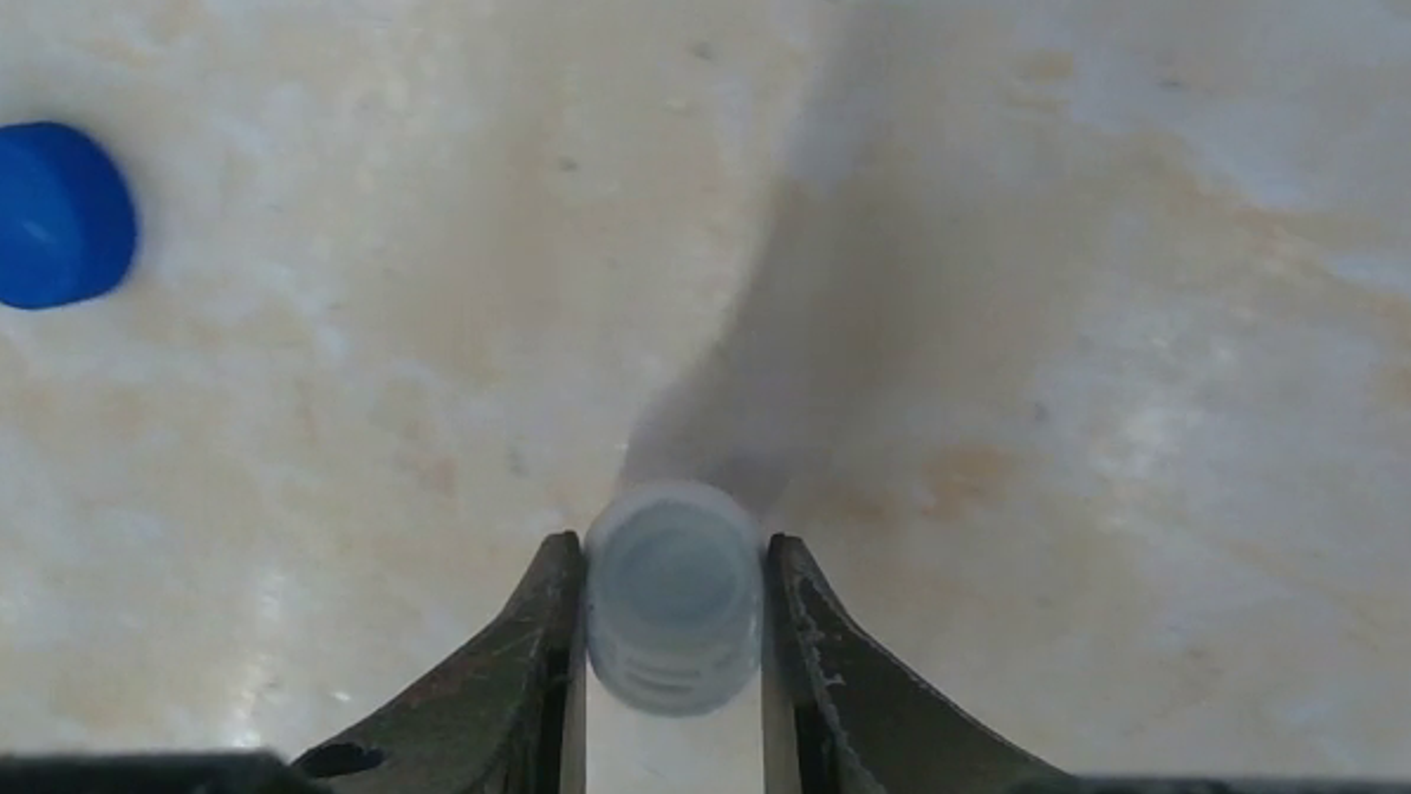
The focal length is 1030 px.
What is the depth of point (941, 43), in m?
0.135
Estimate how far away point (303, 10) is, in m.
0.153
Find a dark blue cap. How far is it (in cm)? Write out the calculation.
Position in the image: (36, 213)
Edges: (13, 124), (58, 305)
Size in the image = √((58 - 13)² + (305 - 124)²) = 187 px
Actual size ≈ 2.9 cm
Distance = focal length × actual size / size in the image = 1030 × 2.9 / 187 = 16.0 cm
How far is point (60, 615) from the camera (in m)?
0.206
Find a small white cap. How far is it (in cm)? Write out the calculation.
Position in the image: (672, 601)
Edges: (673, 483), (673, 717)
Size in the image = 717 - 483 = 234 px
Actual size ≈ 3.4 cm
Distance = focal length × actual size / size in the image = 1030 × 3.4 / 234 = 15.0 cm
